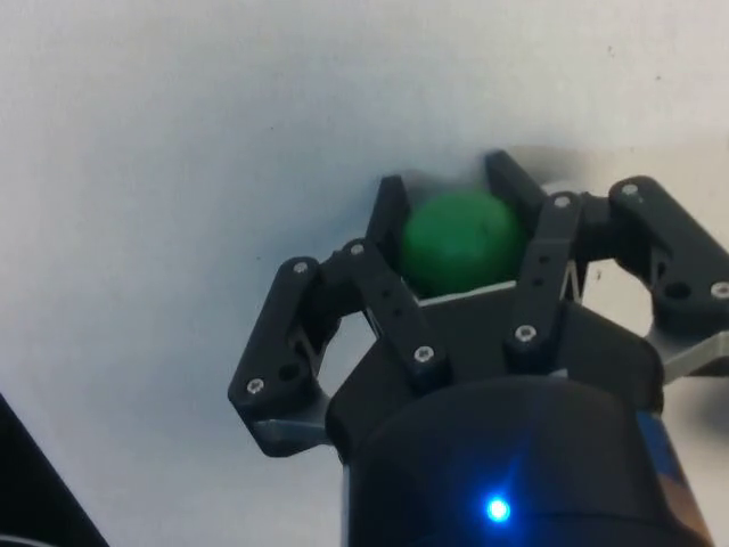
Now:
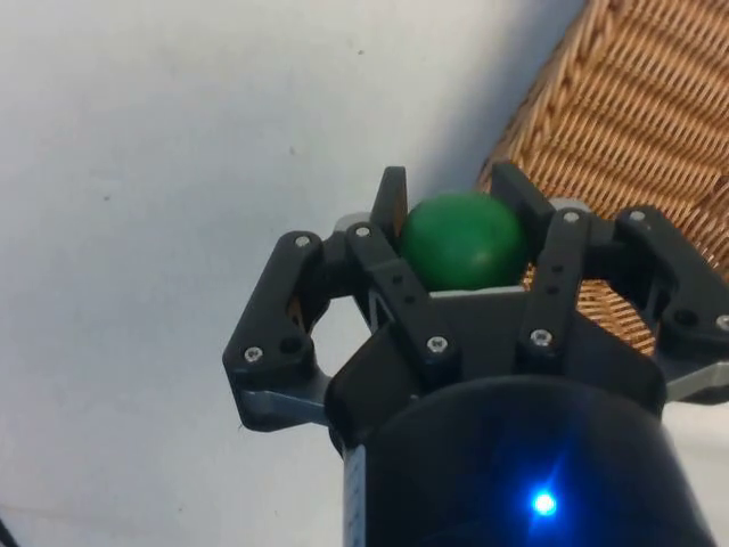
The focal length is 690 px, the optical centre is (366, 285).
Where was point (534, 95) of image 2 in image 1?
out of view
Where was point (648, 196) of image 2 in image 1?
out of view
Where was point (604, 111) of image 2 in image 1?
out of view
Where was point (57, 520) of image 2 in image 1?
out of view
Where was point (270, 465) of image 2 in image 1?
out of view
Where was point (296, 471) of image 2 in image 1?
out of view
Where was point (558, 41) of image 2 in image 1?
out of view
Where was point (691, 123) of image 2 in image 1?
out of view
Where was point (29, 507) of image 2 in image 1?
out of view
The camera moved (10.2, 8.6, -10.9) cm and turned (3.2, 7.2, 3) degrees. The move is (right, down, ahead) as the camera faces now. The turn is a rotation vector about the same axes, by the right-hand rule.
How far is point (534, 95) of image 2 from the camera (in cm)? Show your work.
Match in image 1: out of view, so can't triangulate
Depth by eye ~ 35.3 cm
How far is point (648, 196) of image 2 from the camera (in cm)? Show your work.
Match in image 1: out of view, so can't triangulate
Depth by eye ~ 42.3 cm
